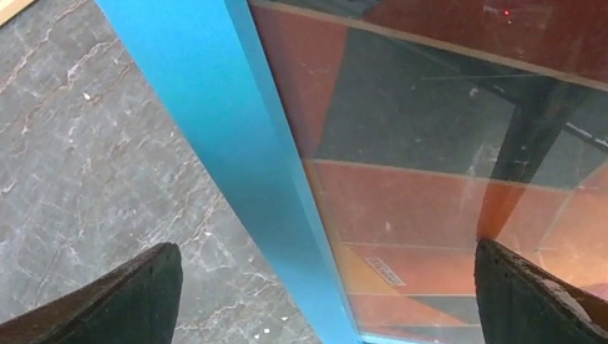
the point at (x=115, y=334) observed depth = 10 centimetres
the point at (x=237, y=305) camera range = 34 centimetres
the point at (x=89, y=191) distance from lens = 38 centimetres
